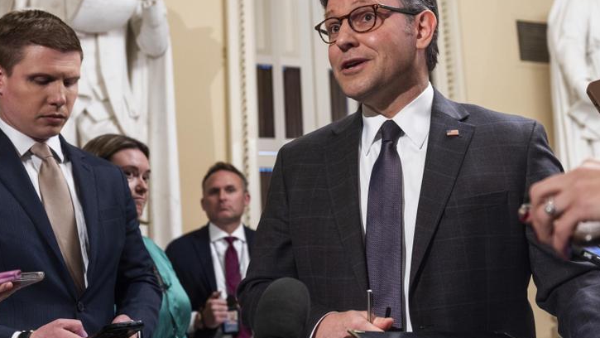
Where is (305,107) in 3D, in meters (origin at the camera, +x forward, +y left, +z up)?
(7.23, -0.05, 0.53)

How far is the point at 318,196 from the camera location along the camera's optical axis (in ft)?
7.17

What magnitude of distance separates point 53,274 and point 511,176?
1311 mm

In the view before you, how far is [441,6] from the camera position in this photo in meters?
7.10

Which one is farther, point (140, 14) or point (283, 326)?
point (140, 14)

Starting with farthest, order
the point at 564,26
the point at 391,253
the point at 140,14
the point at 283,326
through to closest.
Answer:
the point at 564,26 > the point at 140,14 > the point at 391,253 > the point at 283,326

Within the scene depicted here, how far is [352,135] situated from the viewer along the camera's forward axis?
2264 millimetres

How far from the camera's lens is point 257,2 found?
24.2 ft

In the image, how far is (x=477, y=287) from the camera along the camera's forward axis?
6.41 ft

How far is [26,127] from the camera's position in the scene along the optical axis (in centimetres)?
259

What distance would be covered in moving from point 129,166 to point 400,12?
83.6 inches

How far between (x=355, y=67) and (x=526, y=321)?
788mm

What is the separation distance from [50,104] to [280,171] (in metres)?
0.78

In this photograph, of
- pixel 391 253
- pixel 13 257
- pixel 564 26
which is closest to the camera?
pixel 391 253

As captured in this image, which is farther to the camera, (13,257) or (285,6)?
(285,6)

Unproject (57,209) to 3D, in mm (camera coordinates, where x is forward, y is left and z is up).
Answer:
(2551, 733, -121)

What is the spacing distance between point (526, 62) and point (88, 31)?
13.0 feet

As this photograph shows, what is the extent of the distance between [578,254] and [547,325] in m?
5.90

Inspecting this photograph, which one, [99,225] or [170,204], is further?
[170,204]

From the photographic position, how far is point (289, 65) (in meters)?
7.29

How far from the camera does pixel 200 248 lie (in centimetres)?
468

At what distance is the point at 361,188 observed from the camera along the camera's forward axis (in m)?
2.16

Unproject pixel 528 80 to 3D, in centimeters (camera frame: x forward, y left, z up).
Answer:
(732, -201, 78)
